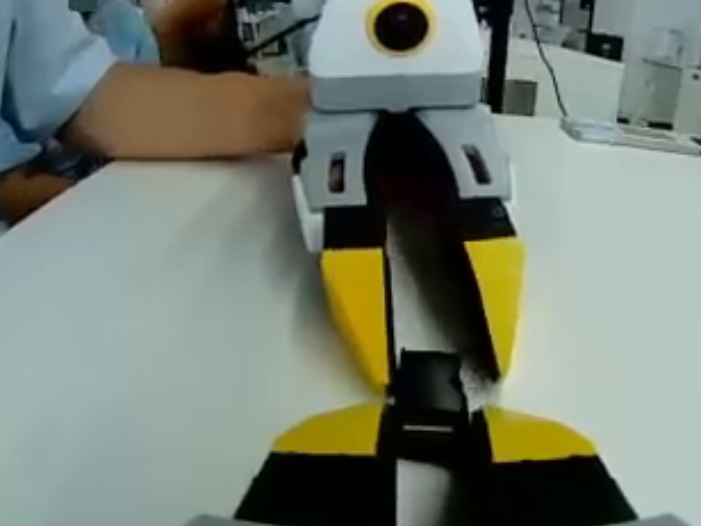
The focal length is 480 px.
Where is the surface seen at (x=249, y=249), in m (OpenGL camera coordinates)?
(-0.049, 0.006, -0.229)

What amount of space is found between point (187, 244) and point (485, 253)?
0.478 ft

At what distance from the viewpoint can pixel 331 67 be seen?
199 millimetres

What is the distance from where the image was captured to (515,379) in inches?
5.80

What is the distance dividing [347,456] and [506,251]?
104 millimetres

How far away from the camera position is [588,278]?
20.0 centimetres

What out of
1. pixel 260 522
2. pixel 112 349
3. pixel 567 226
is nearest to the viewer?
pixel 260 522

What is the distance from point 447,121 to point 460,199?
4.7 centimetres

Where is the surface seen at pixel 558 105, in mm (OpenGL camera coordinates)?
(843, 639, -1745)

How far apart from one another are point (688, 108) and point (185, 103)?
12.190ft

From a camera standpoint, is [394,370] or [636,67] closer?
[394,370]

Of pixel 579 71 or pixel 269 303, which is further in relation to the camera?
pixel 579 71

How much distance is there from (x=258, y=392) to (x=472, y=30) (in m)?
0.17

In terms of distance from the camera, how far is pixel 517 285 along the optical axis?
15.8cm

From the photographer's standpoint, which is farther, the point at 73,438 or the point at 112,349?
the point at 112,349

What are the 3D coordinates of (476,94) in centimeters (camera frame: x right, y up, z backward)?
(5.7, 7.8, -20.6)

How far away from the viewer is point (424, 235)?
241mm

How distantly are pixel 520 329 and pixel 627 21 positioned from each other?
474.7 centimetres

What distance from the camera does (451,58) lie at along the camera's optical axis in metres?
0.19

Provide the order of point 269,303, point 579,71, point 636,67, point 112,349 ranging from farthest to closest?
point 636,67
point 579,71
point 269,303
point 112,349

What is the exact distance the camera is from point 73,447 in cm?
11.9

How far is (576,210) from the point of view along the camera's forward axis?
270 mm

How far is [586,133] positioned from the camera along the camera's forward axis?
0.43m
